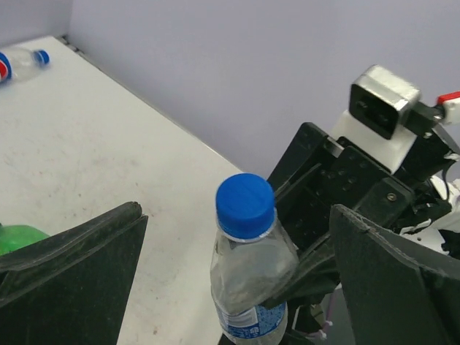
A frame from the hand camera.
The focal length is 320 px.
If a tool must reach the green bottle at (5,238) from the side facing the blue-capped bottle at (255,261), is that right or left, from the camera's view?
Answer:
right
Which would a lidar pulse from the camera bounce back from sooner: the blue-capped bottle at (255,261) or the green bottle at (5,238)?
Answer:
the blue-capped bottle
To start with the rightmost of the two items in the image, which should the arm pick up, the blue-capped bottle at (255,261) or the green bottle at (5,238)?
Answer:
the blue-capped bottle
